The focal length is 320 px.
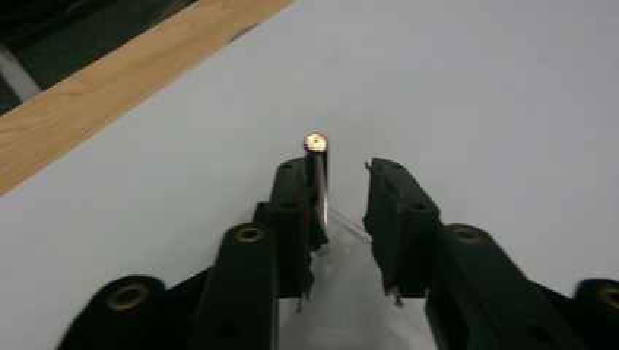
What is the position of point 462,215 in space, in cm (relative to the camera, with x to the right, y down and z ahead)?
(6.7, 1.7, 13.9)

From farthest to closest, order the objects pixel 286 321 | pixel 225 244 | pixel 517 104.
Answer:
pixel 517 104, pixel 286 321, pixel 225 244

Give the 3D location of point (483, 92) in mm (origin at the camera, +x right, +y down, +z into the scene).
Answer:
(97, -46, 175)

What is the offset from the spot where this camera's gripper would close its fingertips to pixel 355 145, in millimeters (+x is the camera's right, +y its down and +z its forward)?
(13, -17, 49)

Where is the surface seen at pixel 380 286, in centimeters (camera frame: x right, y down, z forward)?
(2.8, 4.4, 12.5)

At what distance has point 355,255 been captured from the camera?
131 millimetres

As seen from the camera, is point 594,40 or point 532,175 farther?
point 594,40

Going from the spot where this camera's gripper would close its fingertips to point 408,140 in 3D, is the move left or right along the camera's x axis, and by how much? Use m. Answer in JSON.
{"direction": "right", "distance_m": 0.040}

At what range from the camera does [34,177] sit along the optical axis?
0.160 m

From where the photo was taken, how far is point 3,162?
19.1cm

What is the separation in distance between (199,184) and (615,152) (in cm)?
20.0

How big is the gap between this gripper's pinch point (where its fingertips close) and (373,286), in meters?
0.046

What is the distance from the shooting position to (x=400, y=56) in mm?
193

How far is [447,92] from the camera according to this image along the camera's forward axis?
0.176 metres

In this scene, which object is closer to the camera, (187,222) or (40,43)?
(187,222)

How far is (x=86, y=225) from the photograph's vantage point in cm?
14.4

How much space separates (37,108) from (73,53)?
1.334m

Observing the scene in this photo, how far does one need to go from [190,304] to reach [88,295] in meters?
0.095

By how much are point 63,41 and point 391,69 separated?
1.580m

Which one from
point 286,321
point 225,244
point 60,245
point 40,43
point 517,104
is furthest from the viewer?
point 40,43

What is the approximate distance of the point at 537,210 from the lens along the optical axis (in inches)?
5.42

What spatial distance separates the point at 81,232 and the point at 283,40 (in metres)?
0.157

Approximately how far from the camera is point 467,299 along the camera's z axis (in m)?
0.057

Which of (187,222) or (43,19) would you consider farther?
(43,19)

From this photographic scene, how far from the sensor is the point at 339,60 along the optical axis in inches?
7.61

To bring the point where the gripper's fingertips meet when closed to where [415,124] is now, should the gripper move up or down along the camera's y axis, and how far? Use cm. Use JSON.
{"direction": "up", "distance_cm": 2.8}
